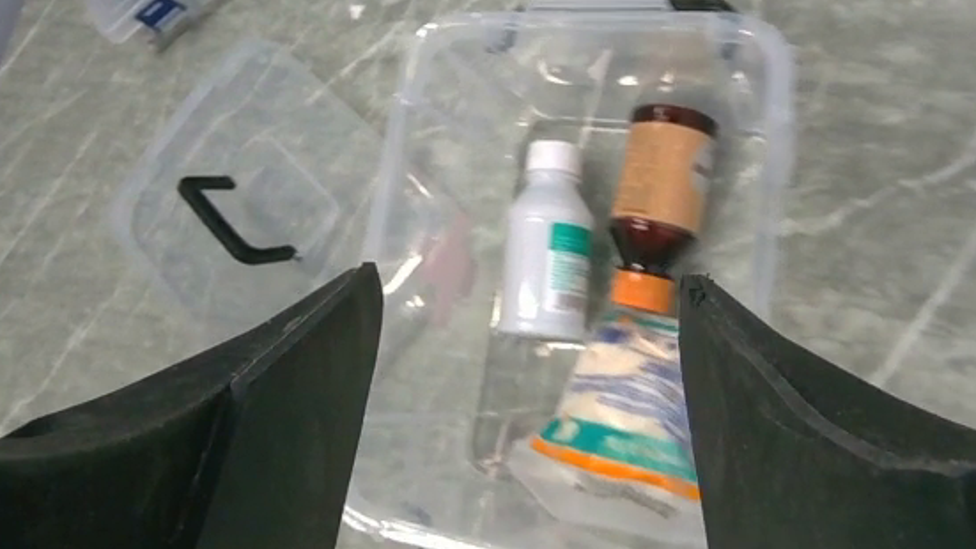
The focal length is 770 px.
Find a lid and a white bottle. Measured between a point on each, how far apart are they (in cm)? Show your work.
Lid: at (271, 123), depth ~ 51.0 cm
White bottle: at (548, 248), depth ~ 37.8 cm
Offset across the image ~ 19.9 cm
Depth offset = 51.0 - 37.8 = 13.2 cm
Distance = sqrt(offset across the image**2 + depth offset**2) = sqrt(19.9**2 + 13.2**2) = 23.9 cm
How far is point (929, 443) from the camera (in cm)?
6.9
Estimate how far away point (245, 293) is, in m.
0.484
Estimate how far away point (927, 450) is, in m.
0.066
